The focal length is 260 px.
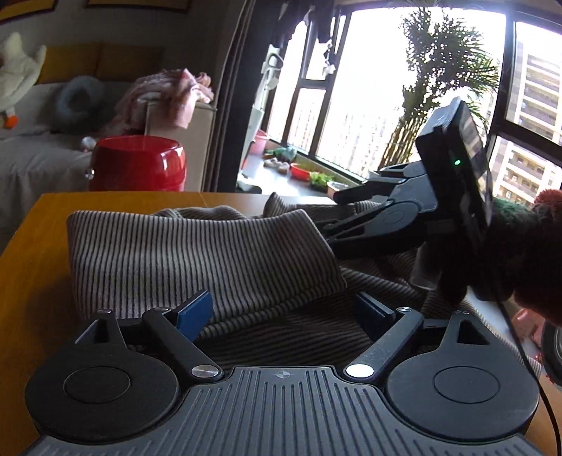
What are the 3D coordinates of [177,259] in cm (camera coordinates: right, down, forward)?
(-6.8, 1.8, 16.1)

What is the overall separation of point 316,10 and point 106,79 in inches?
91.55

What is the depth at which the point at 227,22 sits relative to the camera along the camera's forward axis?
33.46 inches

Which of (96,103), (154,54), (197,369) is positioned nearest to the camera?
(197,369)

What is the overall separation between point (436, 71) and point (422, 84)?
7.13 inches

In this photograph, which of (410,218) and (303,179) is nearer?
(410,218)

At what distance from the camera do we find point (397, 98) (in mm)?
2127

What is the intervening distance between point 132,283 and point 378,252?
16.8 cm

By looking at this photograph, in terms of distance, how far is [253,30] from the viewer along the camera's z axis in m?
1.060

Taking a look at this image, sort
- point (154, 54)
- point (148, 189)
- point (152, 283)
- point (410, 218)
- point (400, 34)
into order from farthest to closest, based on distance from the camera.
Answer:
point (400, 34) → point (154, 54) → point (148, 189) → point (410, 218) → point (152, 283)

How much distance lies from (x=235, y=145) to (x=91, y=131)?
0.815 meters

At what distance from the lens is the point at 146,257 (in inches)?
6.00

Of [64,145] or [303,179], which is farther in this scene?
[303,179]

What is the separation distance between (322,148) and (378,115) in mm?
879

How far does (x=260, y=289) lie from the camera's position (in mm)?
168

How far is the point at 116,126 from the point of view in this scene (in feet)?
2.468

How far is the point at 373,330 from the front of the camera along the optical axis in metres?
0.118

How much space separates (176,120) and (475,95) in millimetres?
2077

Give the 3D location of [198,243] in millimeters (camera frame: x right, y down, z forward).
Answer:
(-57, 8, 175)

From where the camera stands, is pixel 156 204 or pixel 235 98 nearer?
pixel 156 204

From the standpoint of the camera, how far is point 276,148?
142.00 inches

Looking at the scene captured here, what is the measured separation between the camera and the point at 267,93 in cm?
384.5

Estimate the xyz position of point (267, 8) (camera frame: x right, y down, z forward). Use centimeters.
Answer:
(-7.8, -118.5, 101.3)
